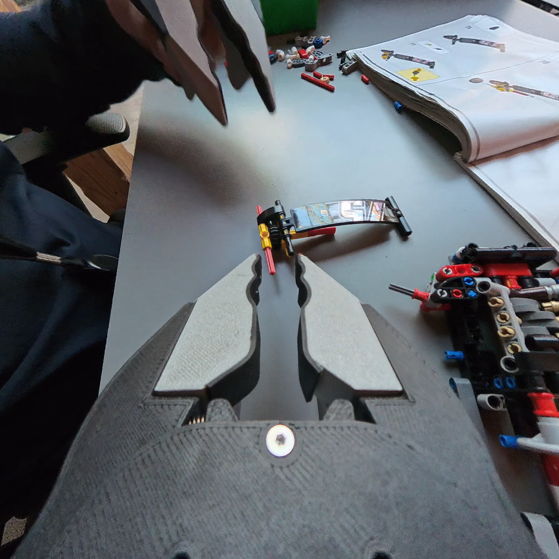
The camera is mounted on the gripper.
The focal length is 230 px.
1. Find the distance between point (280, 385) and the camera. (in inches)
6.0 in.
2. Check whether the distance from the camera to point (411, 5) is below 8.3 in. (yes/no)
No.
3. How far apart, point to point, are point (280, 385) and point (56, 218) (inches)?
11.2 in.
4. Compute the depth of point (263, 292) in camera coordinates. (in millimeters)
185 mm.
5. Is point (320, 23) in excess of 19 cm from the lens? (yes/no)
Yes.
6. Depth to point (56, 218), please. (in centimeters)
24.4 cm.
